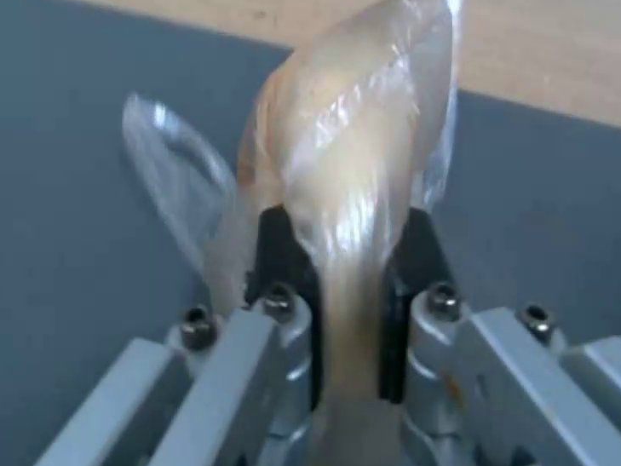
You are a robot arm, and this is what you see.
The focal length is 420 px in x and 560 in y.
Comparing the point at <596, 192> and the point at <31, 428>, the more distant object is the point at <596, 192>.
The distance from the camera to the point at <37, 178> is seventeen centimetres.
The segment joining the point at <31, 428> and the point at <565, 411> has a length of thirteen centimetres.
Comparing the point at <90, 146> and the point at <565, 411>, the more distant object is the point at <90, 146>.
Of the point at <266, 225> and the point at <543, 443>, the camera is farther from the point at <266, 225>.
